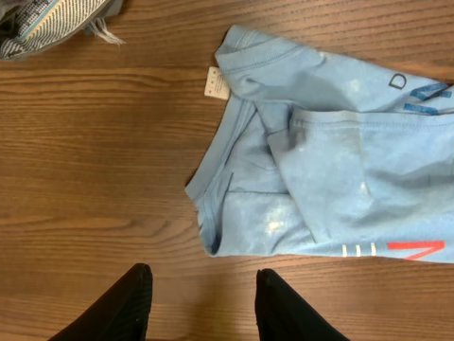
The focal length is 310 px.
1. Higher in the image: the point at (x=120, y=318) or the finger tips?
the finger tips
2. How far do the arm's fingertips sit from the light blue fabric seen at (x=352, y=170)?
25 cm
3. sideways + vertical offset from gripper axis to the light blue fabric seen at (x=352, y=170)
right 14 cm / down 6 cm
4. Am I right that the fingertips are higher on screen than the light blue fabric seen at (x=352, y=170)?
no
